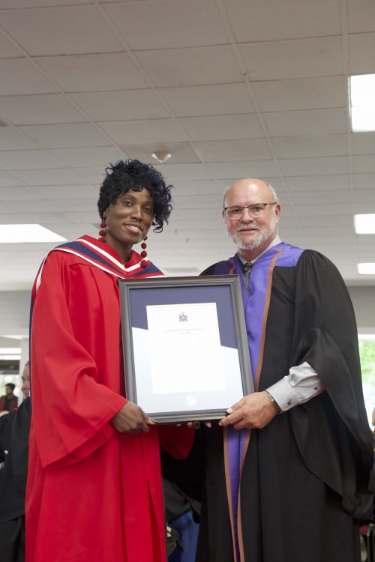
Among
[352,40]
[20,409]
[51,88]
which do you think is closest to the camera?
[20,409]

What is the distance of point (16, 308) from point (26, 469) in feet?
39.4

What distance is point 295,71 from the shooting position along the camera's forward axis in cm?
475

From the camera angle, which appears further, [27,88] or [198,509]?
[27,88]

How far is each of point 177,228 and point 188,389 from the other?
282 inches

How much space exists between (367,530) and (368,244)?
20.6 ft

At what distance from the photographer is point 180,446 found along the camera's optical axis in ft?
8.30

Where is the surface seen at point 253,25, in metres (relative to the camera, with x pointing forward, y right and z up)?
(4.14, 0.39, 1.52)

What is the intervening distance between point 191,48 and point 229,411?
115 inches

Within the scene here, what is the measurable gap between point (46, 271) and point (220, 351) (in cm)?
65

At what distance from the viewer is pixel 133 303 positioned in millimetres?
2338

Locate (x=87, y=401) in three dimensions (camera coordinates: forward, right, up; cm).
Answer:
(218, -31, -38)

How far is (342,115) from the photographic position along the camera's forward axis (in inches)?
218

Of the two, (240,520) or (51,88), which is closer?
(240,520)

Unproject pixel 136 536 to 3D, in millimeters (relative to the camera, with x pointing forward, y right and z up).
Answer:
(2260, -165, -834)

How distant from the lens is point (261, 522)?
230cm

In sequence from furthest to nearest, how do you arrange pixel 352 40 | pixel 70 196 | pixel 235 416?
pixel 70 196 → pixel 352 40 → pixel 235 416

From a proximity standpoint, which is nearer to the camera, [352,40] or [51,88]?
[352,40]

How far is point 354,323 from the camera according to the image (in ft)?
8.09

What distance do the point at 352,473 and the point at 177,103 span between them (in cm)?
366

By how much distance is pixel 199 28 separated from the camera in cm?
418

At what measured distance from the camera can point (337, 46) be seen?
14.4 ft

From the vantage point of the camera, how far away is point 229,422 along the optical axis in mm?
2232
